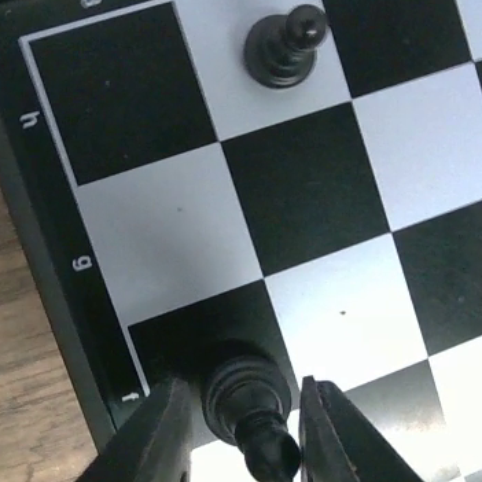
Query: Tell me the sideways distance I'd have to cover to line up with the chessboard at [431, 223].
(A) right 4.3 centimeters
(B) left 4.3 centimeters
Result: A
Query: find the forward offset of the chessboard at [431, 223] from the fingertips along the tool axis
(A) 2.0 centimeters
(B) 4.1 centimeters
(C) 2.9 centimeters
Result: B
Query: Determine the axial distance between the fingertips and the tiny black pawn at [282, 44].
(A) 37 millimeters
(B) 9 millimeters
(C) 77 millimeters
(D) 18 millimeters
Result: A
